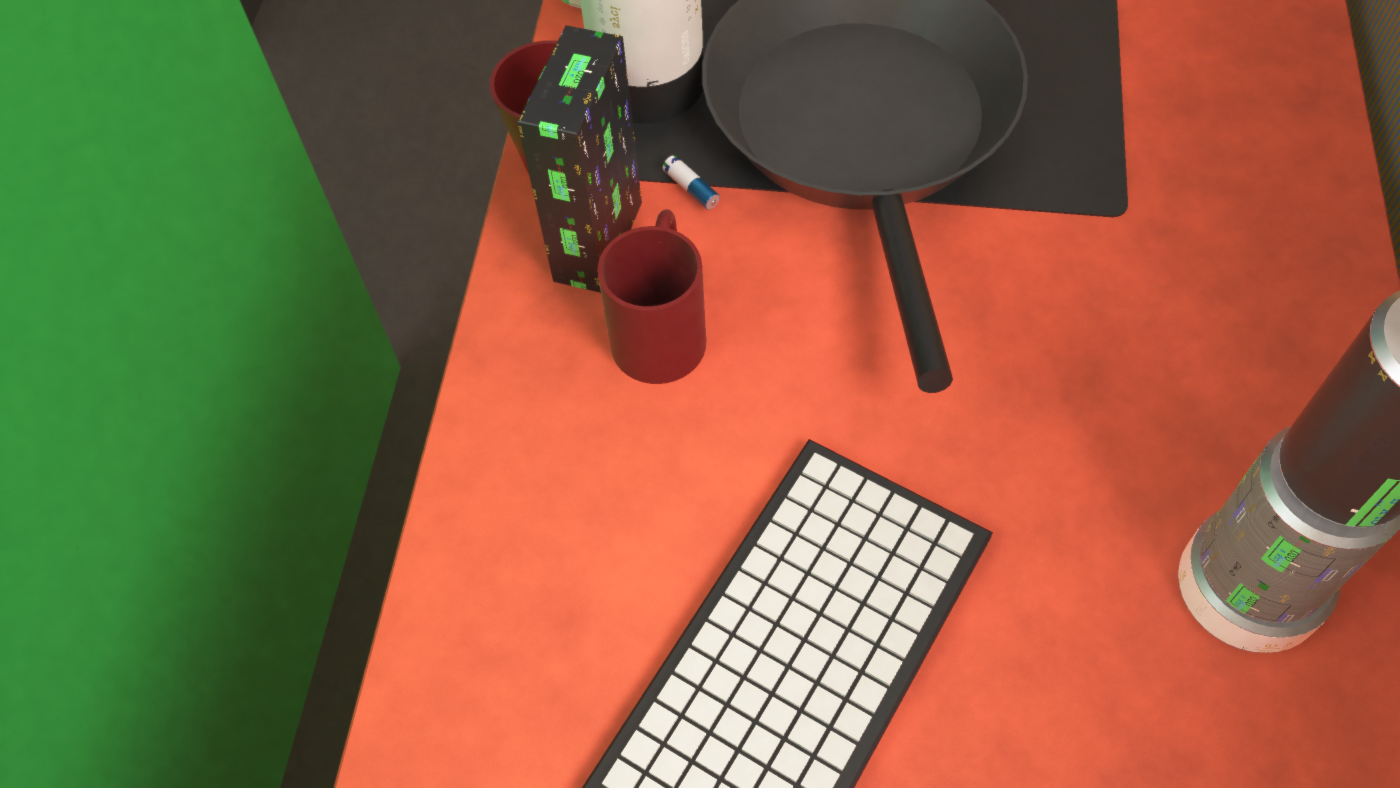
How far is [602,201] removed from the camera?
853 mm

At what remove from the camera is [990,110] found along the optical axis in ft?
3.174

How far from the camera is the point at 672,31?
3.014 feet

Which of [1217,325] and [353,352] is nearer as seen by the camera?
[1217,325]

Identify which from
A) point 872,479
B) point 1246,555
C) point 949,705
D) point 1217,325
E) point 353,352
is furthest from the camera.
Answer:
point 353,352

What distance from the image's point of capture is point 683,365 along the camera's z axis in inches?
33.86

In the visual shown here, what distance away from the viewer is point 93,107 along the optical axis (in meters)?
1.036

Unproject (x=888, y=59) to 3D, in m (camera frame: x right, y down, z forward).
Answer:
(0.149, -0.264, 1.011)

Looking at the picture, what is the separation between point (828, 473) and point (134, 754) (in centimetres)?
77.1

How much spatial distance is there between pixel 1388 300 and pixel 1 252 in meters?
0.898

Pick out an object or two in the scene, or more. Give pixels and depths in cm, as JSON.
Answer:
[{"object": "box", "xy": [582, 153], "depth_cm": 78.8}, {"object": "battery", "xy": [691, 182], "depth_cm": 94.1}]

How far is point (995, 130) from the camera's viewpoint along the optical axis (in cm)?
94.2

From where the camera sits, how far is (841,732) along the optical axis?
72.9 centimetres

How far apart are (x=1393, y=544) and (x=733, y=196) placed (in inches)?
19.53

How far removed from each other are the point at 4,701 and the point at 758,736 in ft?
2.060

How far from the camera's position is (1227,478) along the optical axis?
819 mm

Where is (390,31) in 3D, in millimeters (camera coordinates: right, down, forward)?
(-532, -623, 2204)
